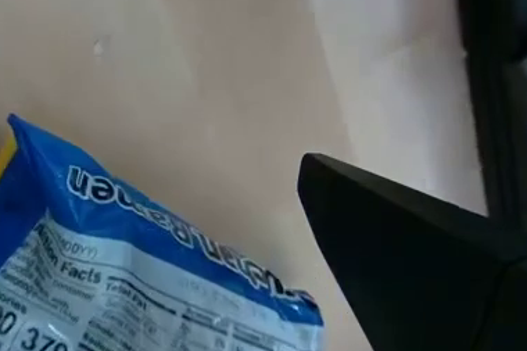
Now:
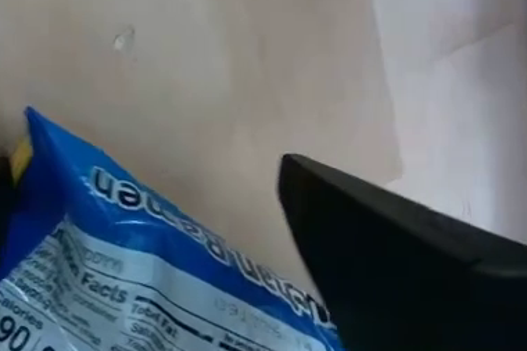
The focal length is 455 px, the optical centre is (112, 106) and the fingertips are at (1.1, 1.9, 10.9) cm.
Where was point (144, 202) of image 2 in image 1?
[116, 195]
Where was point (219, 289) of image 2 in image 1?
[183, 269]
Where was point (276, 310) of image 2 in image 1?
[236, 285]
